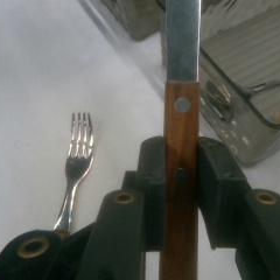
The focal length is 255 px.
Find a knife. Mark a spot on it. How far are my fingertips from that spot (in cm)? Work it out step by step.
Where the fingertips would meet: at (178, 154), depth ≈ 11.2 cm
Knife: at (180, 134), depth ≈ 8.5 cm
Forward = object depth - fingertip depth = 8.5 - 11.2 = -2.7 cm
Right of the fingertips ≈ -0.2 cm
Down from the fingertips ≈ -0.8 cm
Distance = √(forward² + right² + down²) = √((-2.7)² + (-0.2)² + (-0.8)²) = 2.8 cm
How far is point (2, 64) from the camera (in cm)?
29.4
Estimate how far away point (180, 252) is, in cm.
8.6
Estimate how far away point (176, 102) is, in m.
0.085
